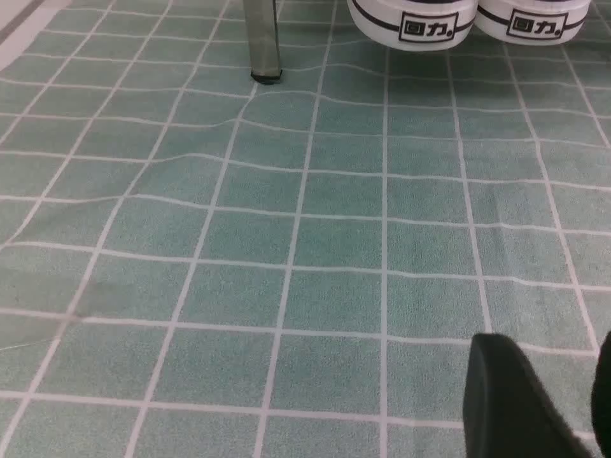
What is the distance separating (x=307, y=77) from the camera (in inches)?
18.37

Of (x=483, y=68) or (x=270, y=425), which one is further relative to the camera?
(x=483, y=68)

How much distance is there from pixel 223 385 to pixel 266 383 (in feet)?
0.062

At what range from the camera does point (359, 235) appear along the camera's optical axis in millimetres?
329

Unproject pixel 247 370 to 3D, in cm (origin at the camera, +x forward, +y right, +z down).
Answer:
(26.2, -2.6, 6.4)

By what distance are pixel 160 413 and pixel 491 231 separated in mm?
203

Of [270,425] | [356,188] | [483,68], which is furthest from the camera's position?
[483,68]

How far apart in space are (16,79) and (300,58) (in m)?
0.222

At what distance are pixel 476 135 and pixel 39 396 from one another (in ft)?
1.024

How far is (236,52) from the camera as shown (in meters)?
0.497

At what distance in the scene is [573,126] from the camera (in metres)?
0.410

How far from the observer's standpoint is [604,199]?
1.143 feet

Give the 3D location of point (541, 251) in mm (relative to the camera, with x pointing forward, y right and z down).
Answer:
(316, 132, 13)

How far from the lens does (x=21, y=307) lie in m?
0.291

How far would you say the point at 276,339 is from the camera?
276 millimetres

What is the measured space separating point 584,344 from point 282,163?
8.25 inches

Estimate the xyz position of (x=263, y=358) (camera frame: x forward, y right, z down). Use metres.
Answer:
(0.268, -0.020, 0.060)

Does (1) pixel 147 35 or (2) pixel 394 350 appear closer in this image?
(2) pixel 394 350

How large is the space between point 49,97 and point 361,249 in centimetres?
27.1

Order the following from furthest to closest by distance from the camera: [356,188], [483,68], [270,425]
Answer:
[483,68] → [356,188] → [270,425]

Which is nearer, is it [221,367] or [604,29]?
[221,367]

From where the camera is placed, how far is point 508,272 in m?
0.305

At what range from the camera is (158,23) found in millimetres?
540
